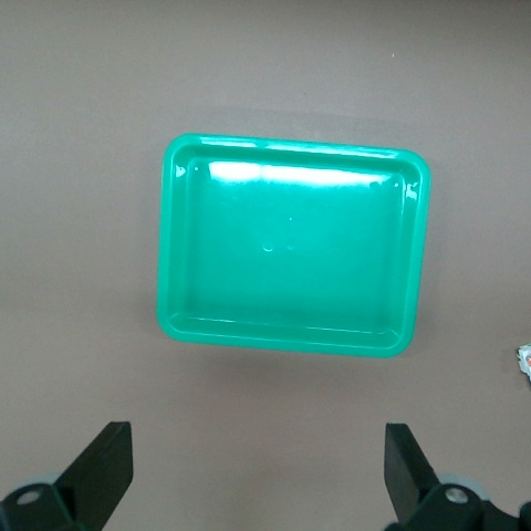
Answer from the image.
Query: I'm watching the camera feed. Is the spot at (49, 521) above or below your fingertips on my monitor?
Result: below
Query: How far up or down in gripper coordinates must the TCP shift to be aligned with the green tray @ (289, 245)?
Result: 0.060 m up
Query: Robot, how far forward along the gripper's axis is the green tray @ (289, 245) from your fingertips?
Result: 0.411 m
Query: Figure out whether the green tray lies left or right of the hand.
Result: right
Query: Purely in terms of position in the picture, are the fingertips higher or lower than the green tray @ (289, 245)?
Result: lower
